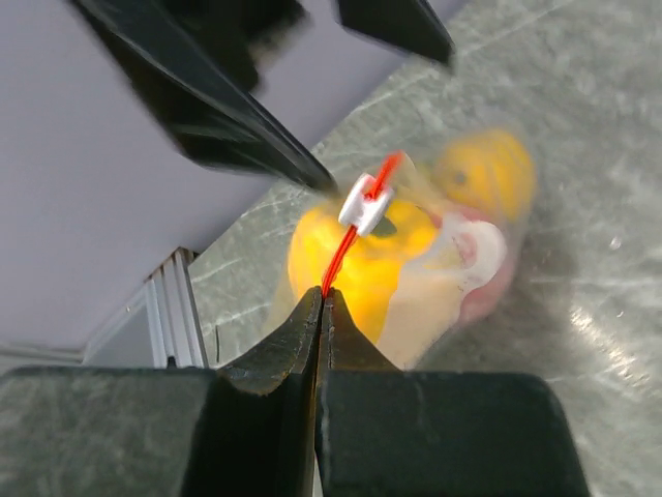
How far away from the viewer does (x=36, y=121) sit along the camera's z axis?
0.429 meters

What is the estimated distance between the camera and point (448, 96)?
446 mm

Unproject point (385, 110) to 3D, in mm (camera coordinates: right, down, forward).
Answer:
(56, -165, 493)

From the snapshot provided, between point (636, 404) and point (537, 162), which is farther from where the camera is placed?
point (537, 162)

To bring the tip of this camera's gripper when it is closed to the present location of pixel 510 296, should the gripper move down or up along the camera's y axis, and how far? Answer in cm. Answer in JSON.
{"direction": "down", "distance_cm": 2.3}

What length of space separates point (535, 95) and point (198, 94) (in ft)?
1.135

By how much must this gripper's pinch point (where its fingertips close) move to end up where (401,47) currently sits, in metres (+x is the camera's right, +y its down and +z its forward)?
(0.038, -0.121, 0.059)

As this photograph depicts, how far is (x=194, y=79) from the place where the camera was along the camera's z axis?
15.3cm

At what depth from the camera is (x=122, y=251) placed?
1.963ft

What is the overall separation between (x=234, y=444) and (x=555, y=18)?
0.494 meters

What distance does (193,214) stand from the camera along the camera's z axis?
1.974 ft

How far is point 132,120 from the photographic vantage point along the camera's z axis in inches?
18.36

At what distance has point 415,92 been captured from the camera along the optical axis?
0.475 m

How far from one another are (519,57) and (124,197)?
50.1cm

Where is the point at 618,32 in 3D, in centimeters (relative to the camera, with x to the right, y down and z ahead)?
(25.1, -19.2, 36.2)

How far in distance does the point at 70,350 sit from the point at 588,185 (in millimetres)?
797

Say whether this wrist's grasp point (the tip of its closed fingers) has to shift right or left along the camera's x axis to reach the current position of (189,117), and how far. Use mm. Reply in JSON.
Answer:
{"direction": "left", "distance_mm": 62}

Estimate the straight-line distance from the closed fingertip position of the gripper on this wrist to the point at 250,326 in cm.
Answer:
37.1

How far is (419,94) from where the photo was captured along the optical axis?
47.0 cm

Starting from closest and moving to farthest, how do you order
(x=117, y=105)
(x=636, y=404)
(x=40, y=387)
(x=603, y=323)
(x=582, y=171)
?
(x=40, y=387), (x=636, y=404), (x=603, y=323), (x=582, y=171), (x=117, y=105)

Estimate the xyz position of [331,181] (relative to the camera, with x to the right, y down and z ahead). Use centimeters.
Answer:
(-0.3, -2.8, 17.4)

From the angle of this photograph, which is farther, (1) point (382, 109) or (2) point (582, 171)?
(1) point (382, 109)

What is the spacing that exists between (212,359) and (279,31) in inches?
16.38

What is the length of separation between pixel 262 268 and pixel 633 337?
38.8 centimetres

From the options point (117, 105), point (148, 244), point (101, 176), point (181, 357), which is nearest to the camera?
point (117, 105)

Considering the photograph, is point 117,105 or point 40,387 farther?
point 117,105

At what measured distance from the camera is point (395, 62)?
0.534 meters
